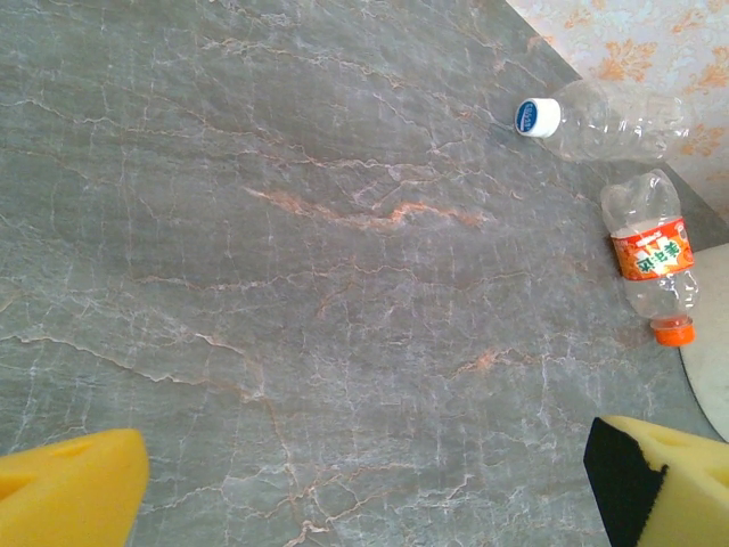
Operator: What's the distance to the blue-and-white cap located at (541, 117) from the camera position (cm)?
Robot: 35.4cm.
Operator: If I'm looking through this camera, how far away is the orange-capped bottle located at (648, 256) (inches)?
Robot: 15.0in.
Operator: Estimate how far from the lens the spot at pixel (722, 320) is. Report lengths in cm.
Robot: 41.4cm.
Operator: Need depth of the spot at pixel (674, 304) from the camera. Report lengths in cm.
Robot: 38.2cm.
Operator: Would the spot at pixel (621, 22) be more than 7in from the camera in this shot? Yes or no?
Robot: Yes.
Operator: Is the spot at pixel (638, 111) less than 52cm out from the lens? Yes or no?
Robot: Yes.
